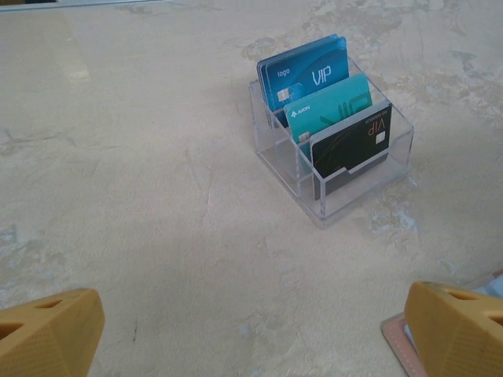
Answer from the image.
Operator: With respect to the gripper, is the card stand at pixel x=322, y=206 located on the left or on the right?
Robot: right
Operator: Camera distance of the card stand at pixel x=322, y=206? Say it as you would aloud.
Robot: two hundred thirty-four millimetres
